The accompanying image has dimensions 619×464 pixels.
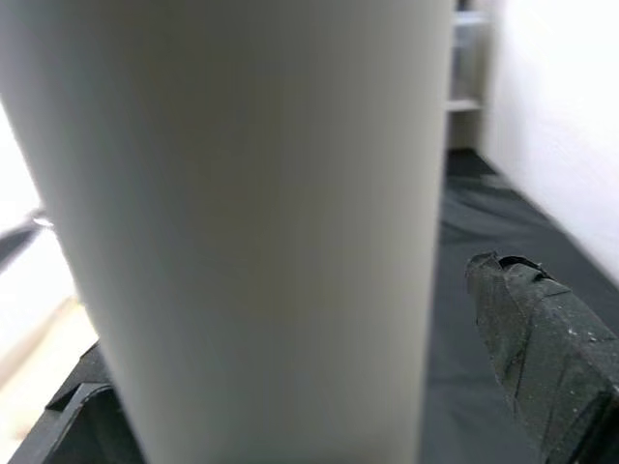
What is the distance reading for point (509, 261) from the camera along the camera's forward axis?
0.283 feet

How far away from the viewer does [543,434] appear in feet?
0.218

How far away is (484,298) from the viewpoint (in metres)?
0.087

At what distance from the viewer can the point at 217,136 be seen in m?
0.039

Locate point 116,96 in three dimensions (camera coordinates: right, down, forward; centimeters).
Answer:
(-1.8, -1.2, 3.6)

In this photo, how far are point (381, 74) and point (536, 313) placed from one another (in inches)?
2.07

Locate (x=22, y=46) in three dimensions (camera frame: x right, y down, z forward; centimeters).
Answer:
(-2.6, -1.7, 3.6)

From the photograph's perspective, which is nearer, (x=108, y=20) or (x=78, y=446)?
(x=108, y=20)

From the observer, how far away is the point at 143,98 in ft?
0.120

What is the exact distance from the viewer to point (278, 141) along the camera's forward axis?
0.040m

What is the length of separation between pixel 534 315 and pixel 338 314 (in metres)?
0.042

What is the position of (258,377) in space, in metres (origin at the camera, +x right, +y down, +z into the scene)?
(-0.007, 0.020, 0.051)

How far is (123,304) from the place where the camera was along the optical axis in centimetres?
4.6

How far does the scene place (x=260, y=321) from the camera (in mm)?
47

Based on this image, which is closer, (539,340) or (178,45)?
(178,45)

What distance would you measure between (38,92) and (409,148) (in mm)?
39

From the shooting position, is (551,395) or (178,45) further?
(551,395)

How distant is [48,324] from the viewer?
38.7 centimetres

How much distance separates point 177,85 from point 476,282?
8.0 cm
